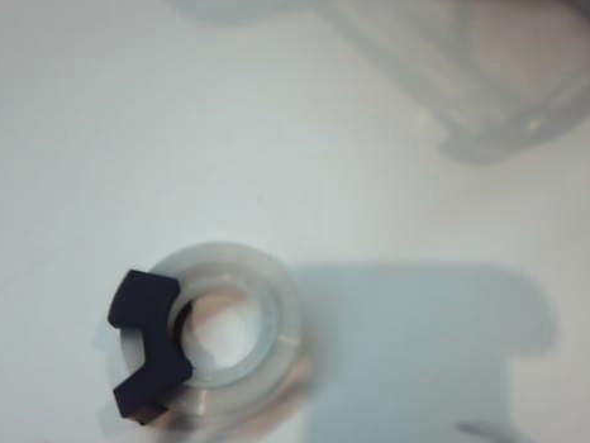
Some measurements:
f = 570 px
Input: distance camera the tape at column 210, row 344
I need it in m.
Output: 0.169 meters, roughly.
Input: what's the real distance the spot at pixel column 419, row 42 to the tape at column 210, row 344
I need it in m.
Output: 0.134 meters
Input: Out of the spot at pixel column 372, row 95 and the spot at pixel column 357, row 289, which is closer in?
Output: The nearer one is the spot at pixel column 357, row 289.
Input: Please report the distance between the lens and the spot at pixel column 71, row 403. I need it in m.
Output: It's about 0.165 meters away.
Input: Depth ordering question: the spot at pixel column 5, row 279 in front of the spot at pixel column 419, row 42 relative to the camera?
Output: Yep.
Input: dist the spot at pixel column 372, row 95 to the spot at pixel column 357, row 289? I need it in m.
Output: Around 0.074 meters.
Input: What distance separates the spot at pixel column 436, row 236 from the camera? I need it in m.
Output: 0.180 meters.
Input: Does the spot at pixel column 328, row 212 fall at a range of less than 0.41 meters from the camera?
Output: Yep.
